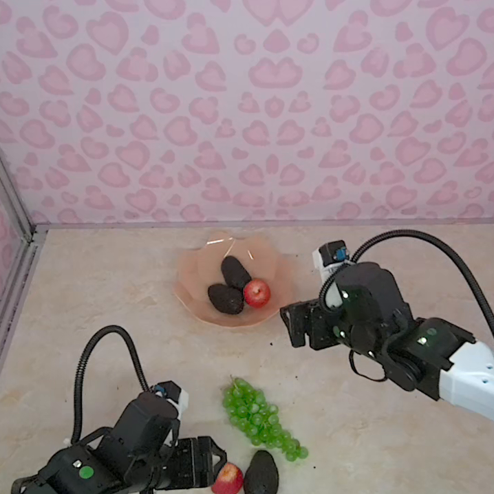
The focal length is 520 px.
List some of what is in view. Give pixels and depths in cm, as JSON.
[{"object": "dark avocado", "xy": [260, 486], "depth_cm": 80.0}, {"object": "green fake grape bunch", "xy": [244, 404], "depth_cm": 90.7}]
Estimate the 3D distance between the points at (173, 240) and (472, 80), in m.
0.713
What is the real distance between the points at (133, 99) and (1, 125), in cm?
28.4
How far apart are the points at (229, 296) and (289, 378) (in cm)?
20.2
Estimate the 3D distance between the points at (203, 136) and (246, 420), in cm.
58.0
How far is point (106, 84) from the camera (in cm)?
99.2
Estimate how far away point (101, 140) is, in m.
1.089
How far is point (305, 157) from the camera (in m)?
1.125
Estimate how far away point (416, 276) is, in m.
1.136
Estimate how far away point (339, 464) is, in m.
0.874
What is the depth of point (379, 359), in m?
0.608
